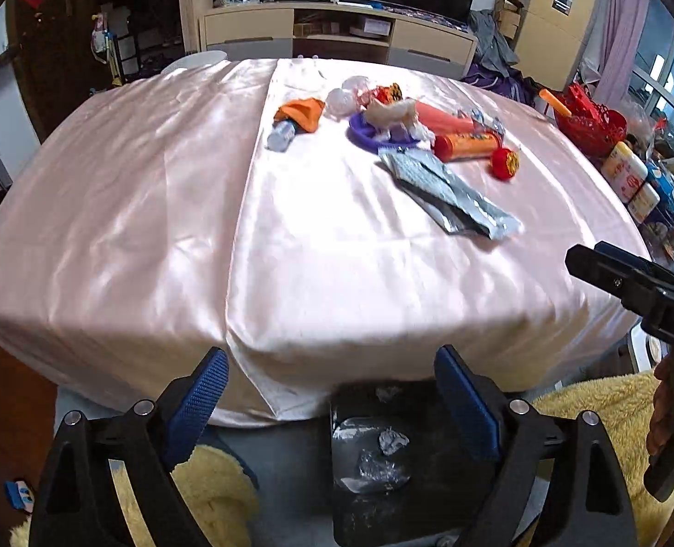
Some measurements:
Estimate the real-world distance between the red round ornament seen at column 504, row 163 and the black bin seen at column 393, row 464.
48.4 centimeters
Between the red round ornament seen at column 504, row 163 and the black bin seen at column 393, row 464, which is further from where the shot was taken?
The black bin
Which sits in front relative to the camera, the pink satin tablecloth seen at column 149, row 207 or the orange wrapper seen at column 301, row 112?
The pink satin tablecloth
Tell me: the low cabinet seen at column 333, row 37 or the orange tube seen at column 466, row 145, which is nearer the camera?
The orange tube
